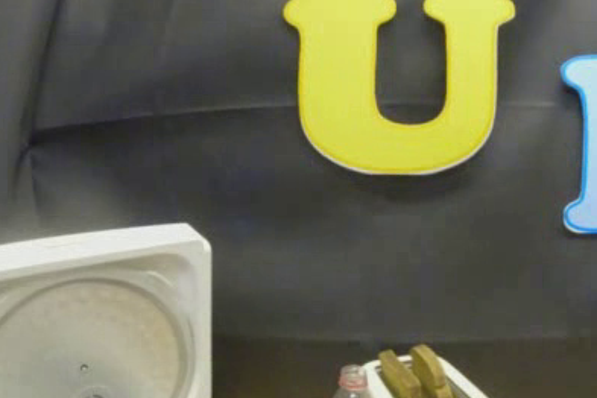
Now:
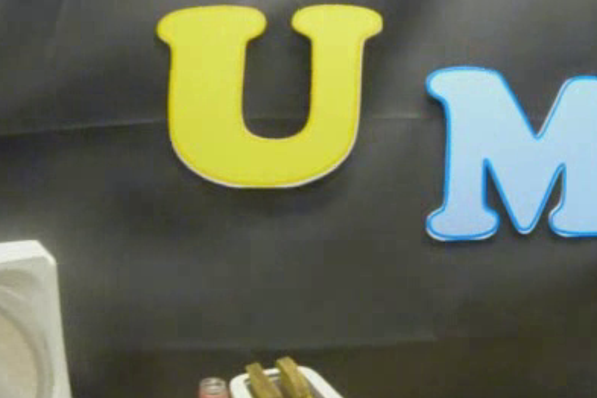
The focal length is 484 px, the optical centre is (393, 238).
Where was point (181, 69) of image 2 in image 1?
[311, 52]
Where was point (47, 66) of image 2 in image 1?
[165, 51]
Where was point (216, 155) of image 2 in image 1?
[349, 141]
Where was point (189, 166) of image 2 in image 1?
[321, 151]
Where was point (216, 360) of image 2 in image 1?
[344, 351]
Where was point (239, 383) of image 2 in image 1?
[371, 372]
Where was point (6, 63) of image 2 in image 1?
[119, 48]
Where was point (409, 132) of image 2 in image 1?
[543, 121]
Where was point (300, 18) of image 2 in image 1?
[431, 4]
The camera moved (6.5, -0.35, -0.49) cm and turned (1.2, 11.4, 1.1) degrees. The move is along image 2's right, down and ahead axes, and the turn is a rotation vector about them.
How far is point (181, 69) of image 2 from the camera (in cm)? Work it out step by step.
Match in image 1: (311, 52)
Lens distortion: too large to triangulate
Depth ≈ 67.1 cm
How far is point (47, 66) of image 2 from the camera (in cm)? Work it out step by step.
Match in image 1: (165, 51)
Lens distortion: too large to triangulate
Depth ≈ 62.4 cm
